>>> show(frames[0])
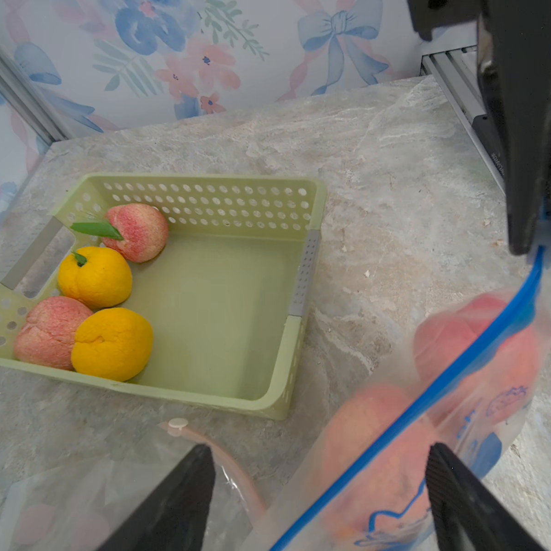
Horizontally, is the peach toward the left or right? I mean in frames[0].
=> left
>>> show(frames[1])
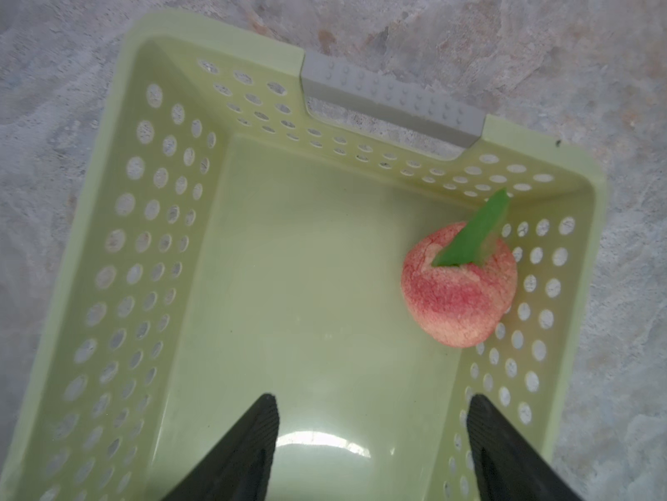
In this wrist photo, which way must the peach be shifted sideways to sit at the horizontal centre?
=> left
